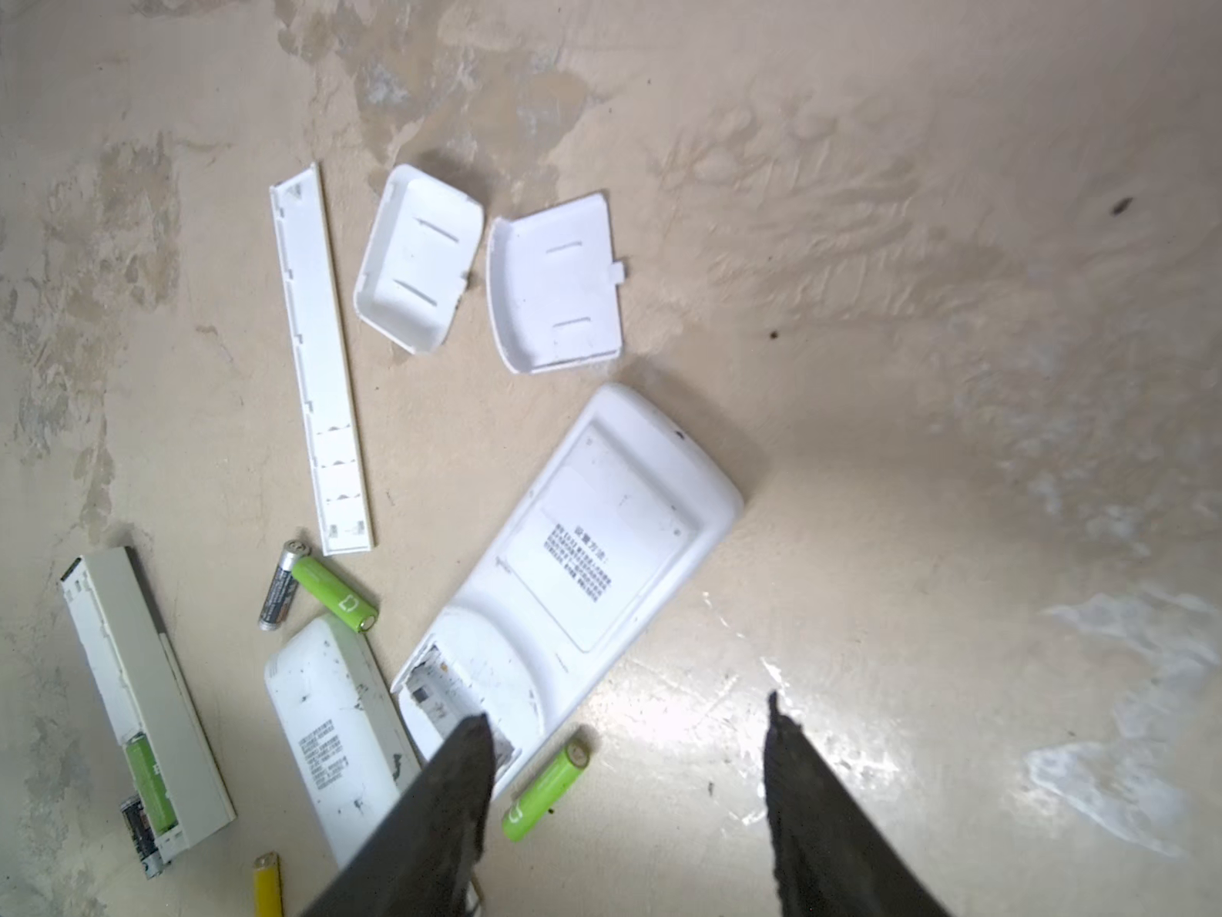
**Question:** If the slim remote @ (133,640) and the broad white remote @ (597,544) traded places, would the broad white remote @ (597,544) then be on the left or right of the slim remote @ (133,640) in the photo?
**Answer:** left

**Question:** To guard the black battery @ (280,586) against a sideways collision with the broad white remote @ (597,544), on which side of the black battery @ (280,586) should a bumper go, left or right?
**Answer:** right

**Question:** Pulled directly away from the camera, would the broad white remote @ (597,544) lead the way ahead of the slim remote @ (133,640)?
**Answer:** no

